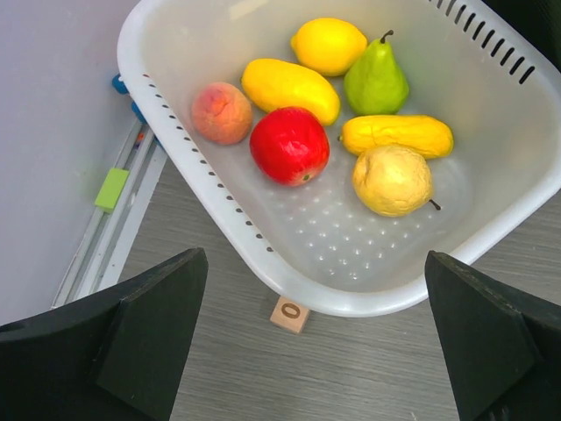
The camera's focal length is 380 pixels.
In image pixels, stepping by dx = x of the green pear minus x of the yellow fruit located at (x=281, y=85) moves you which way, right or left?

right

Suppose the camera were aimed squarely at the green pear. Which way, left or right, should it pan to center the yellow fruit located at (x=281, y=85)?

left

